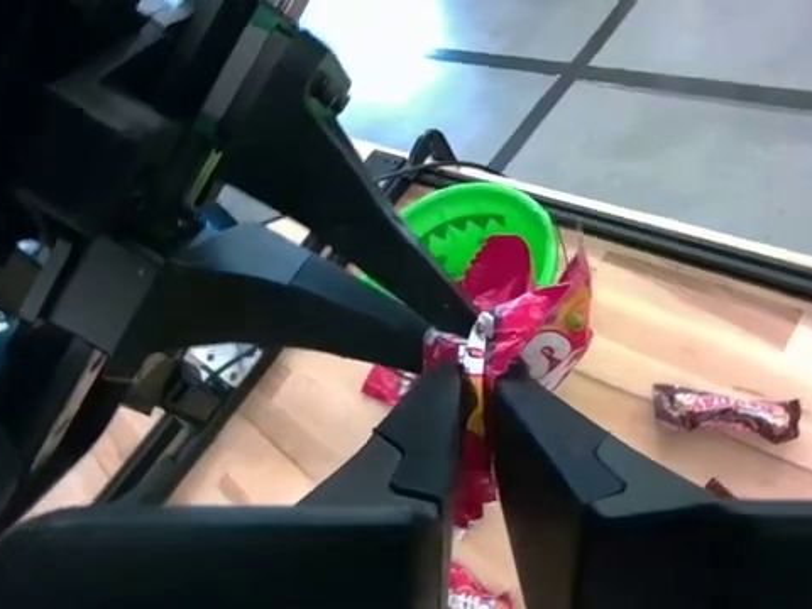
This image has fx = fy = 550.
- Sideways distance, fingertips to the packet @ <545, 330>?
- 13 millimetres right.
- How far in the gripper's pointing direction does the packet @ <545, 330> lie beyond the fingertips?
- Around 10 millimetres to go.
